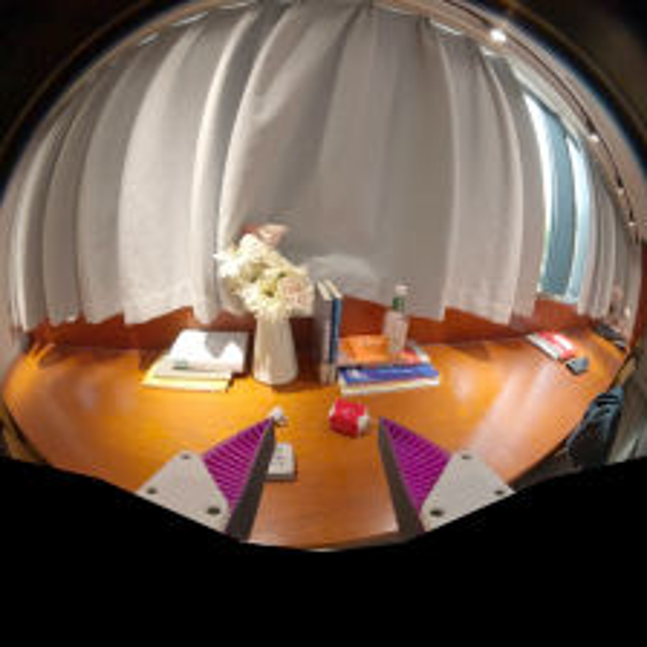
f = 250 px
<question>Compare the point at <414, 310> with the point at <426, 431>: which one is closer to the camera?</question>
<answer>The closer one is the point at <426, 431>.</answer>
<question>Compare the point at <457, 489> with the point at <168, 151>: which one is closer to the camera?</question>
<answer>The closer one is the point at <457, 489>.</answer>
<question>Compare the point at <342, 316> with the point at <197, 145>: which one is closer to the camera?</question>
<answer>The closer one is the point at <197, 145>.</answer>
<question>Camera distance of the point at <235, 275>? (Unit: cm)</question>
<answer>That's 49.8 centimeters.</answer>
